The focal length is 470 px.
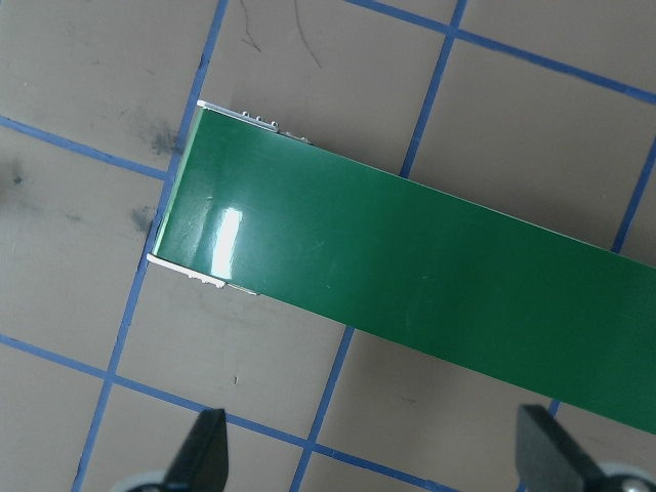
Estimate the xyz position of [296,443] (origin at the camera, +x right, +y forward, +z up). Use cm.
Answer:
(-4.2, 53.6, -22.7)

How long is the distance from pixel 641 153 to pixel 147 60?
1.769 feet

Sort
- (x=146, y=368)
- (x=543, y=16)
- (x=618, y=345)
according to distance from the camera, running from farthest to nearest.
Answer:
(x=146, y=368) → (x=543, y=16) → (x=618, y=345)

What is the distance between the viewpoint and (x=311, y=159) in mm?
444

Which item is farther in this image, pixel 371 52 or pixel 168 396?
pixel 168 396

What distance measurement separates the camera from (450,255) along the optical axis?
444 mm

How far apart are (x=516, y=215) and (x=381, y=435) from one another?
0.28 meters

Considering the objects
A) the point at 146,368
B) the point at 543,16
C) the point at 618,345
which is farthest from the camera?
the point at 146,368

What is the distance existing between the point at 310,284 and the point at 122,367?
0.836 ft

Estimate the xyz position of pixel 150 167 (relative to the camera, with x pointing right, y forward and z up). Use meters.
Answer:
(-0.202, 0.521, 0.083)

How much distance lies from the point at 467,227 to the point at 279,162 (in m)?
0.19

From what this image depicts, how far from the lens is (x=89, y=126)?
521mm

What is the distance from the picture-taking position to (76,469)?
549 millimetres

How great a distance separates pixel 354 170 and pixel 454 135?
5.36 inches

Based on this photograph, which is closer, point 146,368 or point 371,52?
point 371,52

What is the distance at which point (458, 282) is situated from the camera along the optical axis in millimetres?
445

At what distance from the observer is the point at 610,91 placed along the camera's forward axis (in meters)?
0.50

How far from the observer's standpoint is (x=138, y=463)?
1.789ft

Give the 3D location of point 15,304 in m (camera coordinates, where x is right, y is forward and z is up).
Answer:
(-0.362, 0.538, -0.070)

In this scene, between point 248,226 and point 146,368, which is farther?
point 146,368

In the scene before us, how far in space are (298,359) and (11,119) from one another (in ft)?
1.36

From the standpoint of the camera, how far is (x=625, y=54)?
49.5 centimetres

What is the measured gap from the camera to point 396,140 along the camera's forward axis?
0.51 metres
